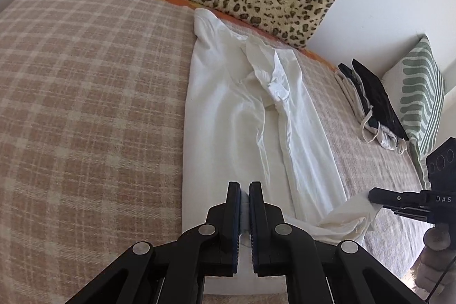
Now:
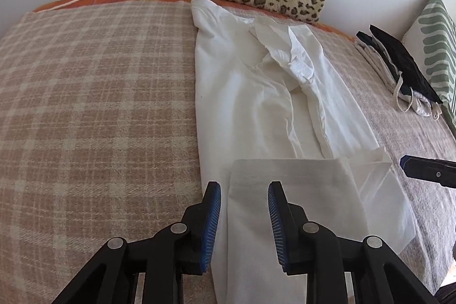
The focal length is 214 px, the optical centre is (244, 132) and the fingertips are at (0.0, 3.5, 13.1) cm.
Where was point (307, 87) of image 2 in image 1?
[280, 106]
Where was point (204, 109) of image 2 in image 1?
[192, 109]
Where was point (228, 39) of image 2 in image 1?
[221, 52]
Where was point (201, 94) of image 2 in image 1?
[191, 96]
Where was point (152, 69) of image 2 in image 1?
[153, 66]
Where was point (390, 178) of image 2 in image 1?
[342, 196]
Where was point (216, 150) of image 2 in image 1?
[198, 145]
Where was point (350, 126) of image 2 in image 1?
[312, 145]
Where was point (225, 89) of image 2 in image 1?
[212, 96]
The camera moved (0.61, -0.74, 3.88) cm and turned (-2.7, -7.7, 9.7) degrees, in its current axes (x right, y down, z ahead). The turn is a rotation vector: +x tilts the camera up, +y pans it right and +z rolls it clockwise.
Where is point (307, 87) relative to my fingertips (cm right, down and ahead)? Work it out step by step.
In image 1: (280, 106)
Lens distortion: small
Corrected for the turn = (280, 106) rotated by (2.7, 7.7, -9.7) degrees = (305, 86)
Parallax in x = 305 - 307 = -2 px, too small to triangulate
Depth ≈ 22.2 cm
Right of the camera ≈ 6.8 cm
Down from the camera ≈ -4.9 cm
Offset = (right, down, depth) - fingertips = (6.8, -4.9, 22.2) - (0.0, 3.5, 13.1) = (6.8, -8.4, 9.1) cm
Would the fingertips close on that exact spot? no
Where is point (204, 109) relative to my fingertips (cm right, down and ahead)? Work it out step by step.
In image 1: (192, 109)
Lens distortion: small
Corrected for the turn = (192, 109) rotated by (2.7, 7.7, -9.7) degrees = (217, 106)
Parallax in x = 217 - 204 = 13 px
Pixels from centre = 217 - 244 = -27 px
Depth = (focal length · move right - pixels from centre · move ahead) / parallax = (214 · 0.61 - (-27) · 3.88) / 13 = (130.54 - (-104.76)) / 13 = 235.3 / 13 = 18.1 cm
Right of the camera = (x - centre x) · depth / focal length = (204 - 244) · 18.1 / 214 = -3.4 cm
Down from the camera = (y - centre y) · depth / focal length = (109 - 132) · 18.1 / 214 = -1.9 cm
Offset = (right, down, depth) - fingertips = (-3.4, -1.9, 18.1) - (0.0, 3.5, 13.1) = (-3.4, -5.4, 5.0) cm
Would the fingertips close on that exact spot? no
